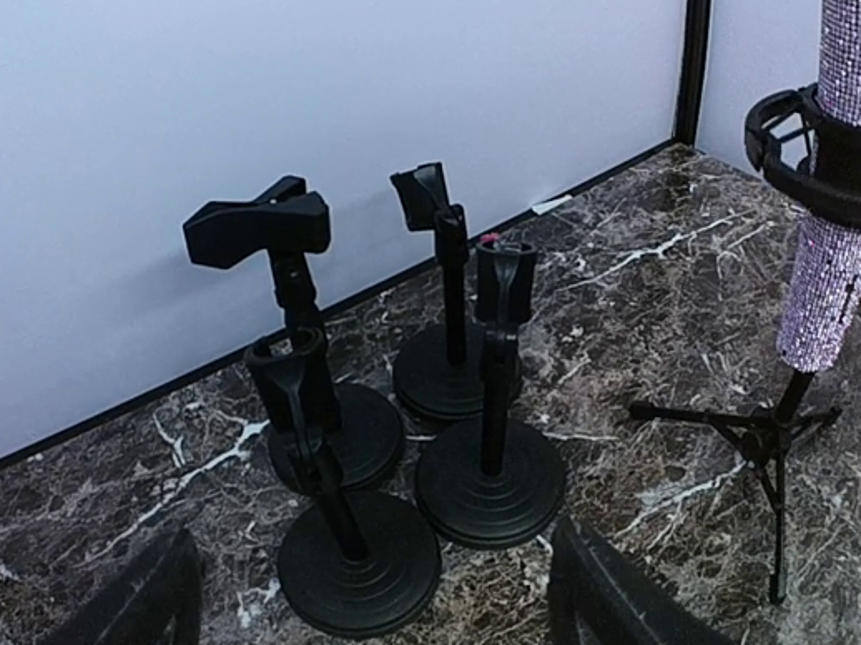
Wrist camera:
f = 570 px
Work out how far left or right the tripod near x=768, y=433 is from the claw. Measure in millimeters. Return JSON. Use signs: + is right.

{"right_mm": 278}

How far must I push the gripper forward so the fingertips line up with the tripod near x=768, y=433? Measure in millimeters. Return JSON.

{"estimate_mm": 176}

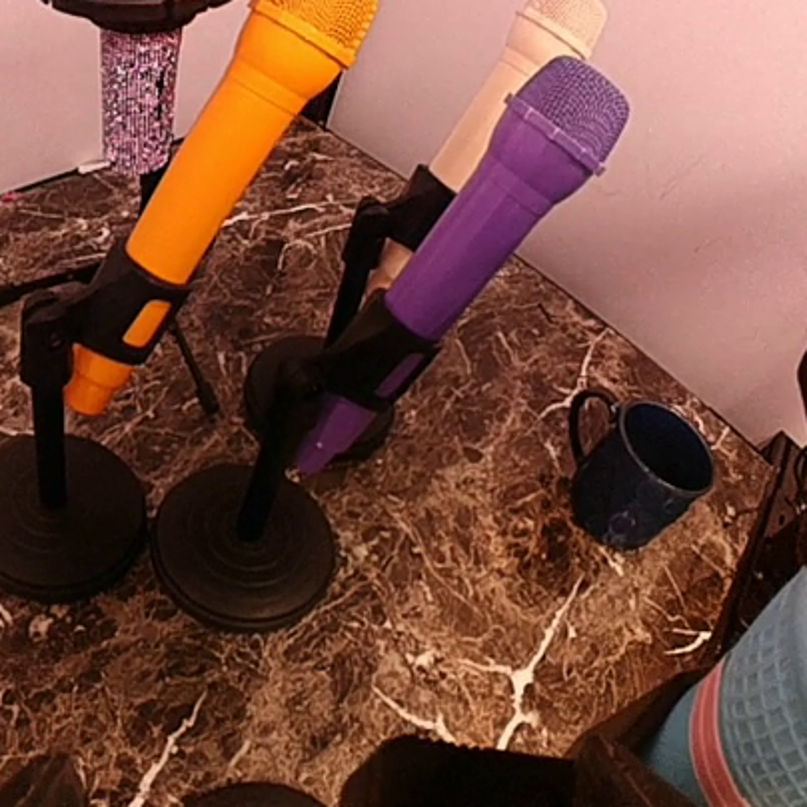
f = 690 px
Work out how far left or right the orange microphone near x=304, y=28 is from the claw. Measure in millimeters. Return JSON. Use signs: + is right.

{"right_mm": -7}

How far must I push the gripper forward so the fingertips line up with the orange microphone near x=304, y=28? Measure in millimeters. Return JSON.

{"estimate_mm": 207}

